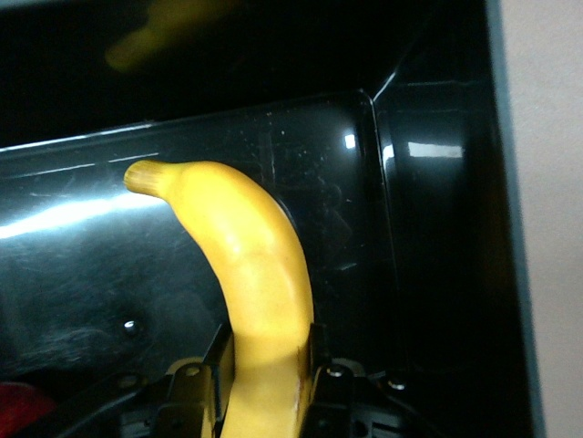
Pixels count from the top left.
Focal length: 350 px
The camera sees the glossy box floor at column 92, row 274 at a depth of 192 millimeters.
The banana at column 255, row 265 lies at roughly 143 millimeters from the camera.
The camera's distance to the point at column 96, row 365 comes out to 196 millimeters.
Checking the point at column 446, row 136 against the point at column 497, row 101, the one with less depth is the point at column 497, row 101.
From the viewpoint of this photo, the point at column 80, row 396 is 103 millimeters away.
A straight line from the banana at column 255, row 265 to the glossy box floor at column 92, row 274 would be 107 millimeters long.
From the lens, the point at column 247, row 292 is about 143 millimeters away.
